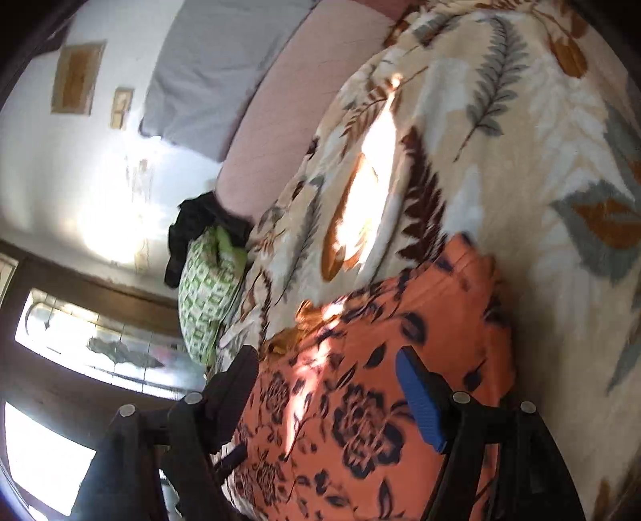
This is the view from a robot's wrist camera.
Input: How far does pixel (420,473) lie from the point of view of this shot? Measure in cm. Roughly is fine.
Output: Roughly 11 cm
Input: Please report the distance between the lens and pixel (499,378). Measure in cm. Roughly is fine.
Output: Roughly 9 cm
Input: Tell me the distance from the camera to pixel (142,374). Measure in cm. Roughly is fine.
Output: Roughly 102 cm
Input: Depth reading at pixel (164,383)? Measure in cm. Roughly is fine.
Output: Roughly 107 cm
